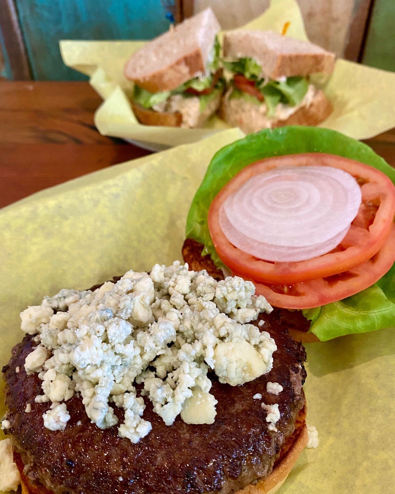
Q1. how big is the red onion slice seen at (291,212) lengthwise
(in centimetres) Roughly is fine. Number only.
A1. 7

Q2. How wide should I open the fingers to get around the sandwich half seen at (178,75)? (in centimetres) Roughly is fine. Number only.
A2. 7

